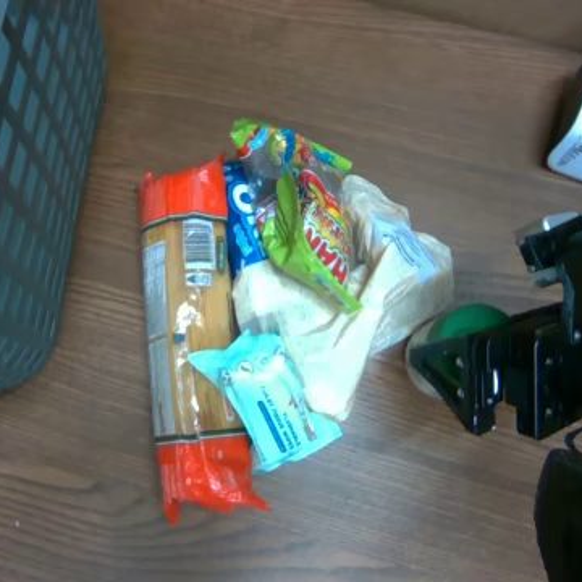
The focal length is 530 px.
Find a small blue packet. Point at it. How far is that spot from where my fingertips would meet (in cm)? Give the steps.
Where the fingertips would meet: at (248, 478), depth ≈ 9.5 cm
Small blue packet: at (249, 369), depth ≈ 39.4 cm
Forward = object depth - fingertip depth = 39.4 - 9.5 = 29.9 cm
Right of the fingertips ≈ -0.2 cm
Down from the fingertips ≈ 2.4 cm
Total distance = sqrt(forward^2 + right^2 + down^2) = sqrt(29.9^2 + (-0.2)^2 + 2.4^2) = 30.0 cm
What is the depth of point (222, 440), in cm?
40.3
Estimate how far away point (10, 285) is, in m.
0.320
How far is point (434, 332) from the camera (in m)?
0.401
